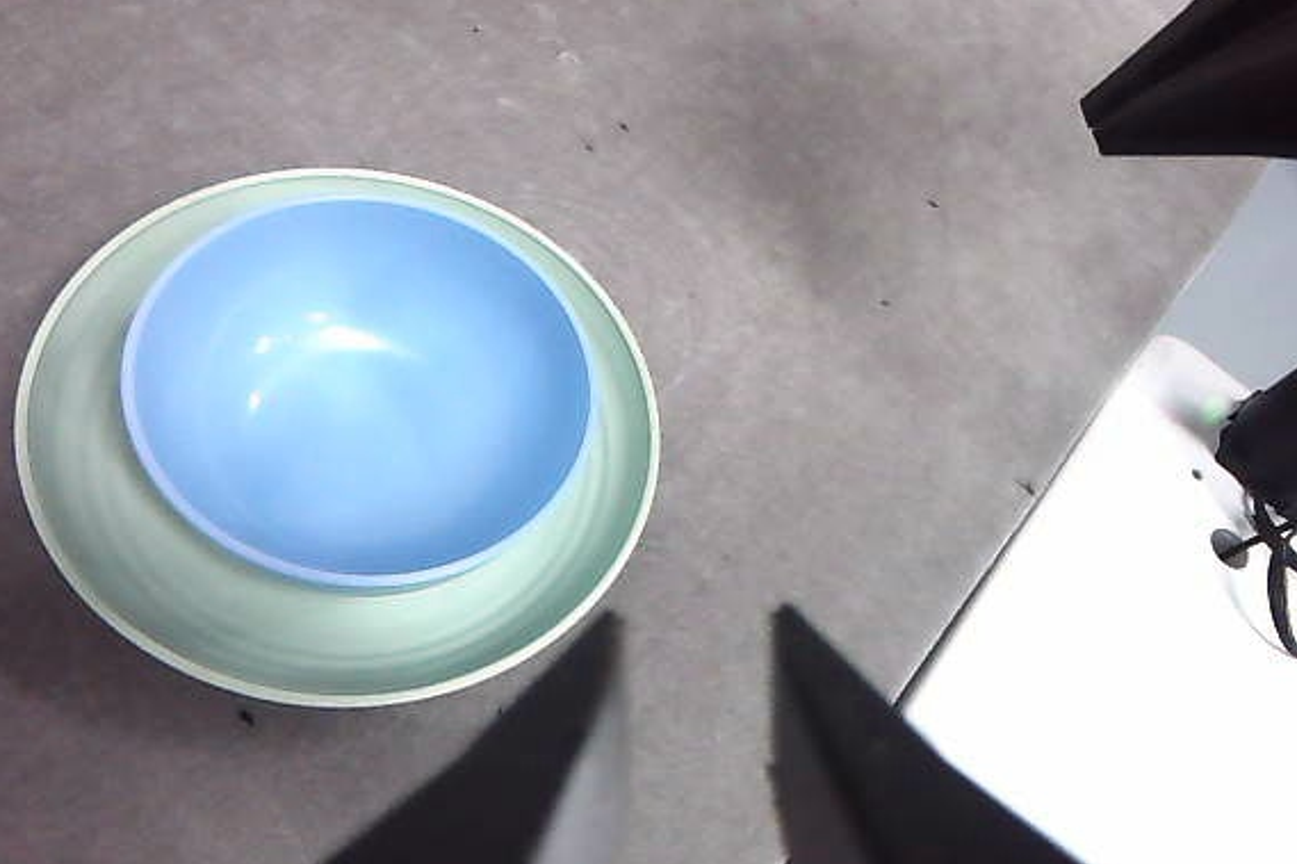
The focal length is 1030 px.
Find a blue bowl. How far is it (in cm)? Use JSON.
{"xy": [356, 388], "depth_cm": 36.5}
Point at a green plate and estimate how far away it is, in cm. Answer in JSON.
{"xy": [260, 634], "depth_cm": 29.6}
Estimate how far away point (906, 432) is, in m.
0.45
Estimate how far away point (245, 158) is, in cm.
41.0
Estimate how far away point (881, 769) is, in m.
0.08
